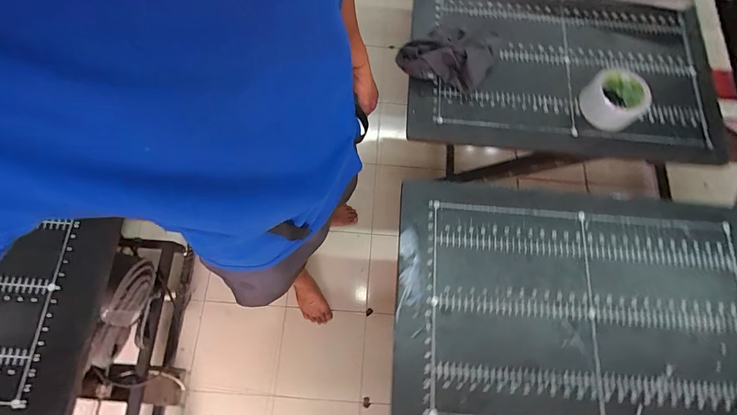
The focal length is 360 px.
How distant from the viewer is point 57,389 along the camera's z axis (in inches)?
20.52

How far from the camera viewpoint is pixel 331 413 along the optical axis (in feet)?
4.34

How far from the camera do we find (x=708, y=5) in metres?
0.83

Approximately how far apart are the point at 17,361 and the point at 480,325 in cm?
68.9

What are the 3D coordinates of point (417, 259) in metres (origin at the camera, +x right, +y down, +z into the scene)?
(0.080, 0.084, 0.590)

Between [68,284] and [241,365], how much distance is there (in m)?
0.90

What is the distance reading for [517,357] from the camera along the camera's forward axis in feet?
1.80

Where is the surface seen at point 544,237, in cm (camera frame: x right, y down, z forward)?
(30.1, 5.0, 61.7)

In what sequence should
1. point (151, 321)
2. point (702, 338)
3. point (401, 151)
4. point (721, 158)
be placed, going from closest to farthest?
point (702, 338) → point (721, 158) → point (151, 321) → point (401, 151)

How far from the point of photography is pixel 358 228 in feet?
5.04

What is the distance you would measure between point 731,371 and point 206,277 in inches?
58.30

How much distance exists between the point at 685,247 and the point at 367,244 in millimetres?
1055

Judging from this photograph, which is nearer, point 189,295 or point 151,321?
point 151,321

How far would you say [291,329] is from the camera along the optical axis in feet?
4.66

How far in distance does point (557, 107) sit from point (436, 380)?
1.809 feet

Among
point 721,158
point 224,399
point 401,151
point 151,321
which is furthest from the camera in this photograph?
point 401,151

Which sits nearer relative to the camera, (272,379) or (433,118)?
(433,118)

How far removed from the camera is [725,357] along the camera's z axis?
1.842 ft

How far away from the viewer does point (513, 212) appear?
2.049 feet

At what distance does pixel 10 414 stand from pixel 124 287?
1.761 feet

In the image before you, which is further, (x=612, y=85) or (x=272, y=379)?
(x=272, y=379)

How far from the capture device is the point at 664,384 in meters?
0.55

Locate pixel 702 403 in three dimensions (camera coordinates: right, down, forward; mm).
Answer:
(505, 295, 546)
